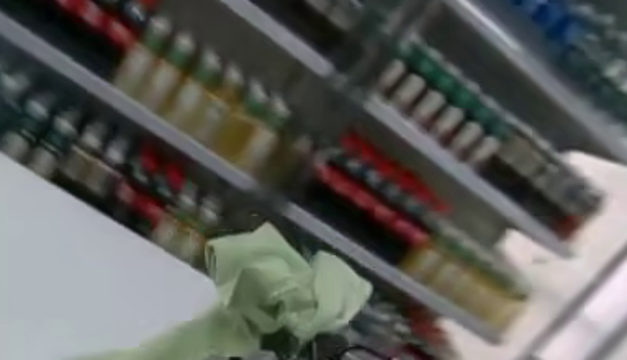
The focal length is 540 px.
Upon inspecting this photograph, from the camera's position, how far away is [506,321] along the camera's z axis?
1753 mm

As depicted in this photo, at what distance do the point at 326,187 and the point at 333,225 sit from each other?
0.112 metres

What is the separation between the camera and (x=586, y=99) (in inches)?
65.06

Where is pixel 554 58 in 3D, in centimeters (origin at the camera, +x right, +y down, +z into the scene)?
(67.3, -34.0, 159.6)

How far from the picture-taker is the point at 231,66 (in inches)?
64.62

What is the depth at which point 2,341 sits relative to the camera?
1.092ft

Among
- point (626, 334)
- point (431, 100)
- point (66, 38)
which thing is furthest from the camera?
point (626, 334)

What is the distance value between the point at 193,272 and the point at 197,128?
83.6 cm

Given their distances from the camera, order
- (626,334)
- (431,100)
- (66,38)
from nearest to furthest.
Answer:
(66,38)
(431,100)
(626,334)

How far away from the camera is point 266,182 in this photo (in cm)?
139.7

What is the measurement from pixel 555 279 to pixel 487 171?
1.467 ft

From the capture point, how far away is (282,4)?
53.99 inches

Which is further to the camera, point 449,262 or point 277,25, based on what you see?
point 449,262

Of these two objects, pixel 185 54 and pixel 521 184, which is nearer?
pixel 185 54

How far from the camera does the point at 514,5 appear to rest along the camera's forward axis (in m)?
1.519

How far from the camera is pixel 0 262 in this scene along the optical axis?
0.391 m

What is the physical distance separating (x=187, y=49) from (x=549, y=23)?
38.56 inches

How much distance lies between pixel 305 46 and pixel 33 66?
0.742 m

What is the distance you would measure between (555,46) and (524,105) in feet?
0.968

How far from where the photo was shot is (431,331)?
1.769 meters

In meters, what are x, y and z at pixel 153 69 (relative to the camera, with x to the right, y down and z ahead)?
(-0.394, -0.269, 1.310)

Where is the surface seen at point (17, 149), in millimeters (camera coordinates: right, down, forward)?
(-729, -75, 1275)

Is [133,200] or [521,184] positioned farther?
[521,184]
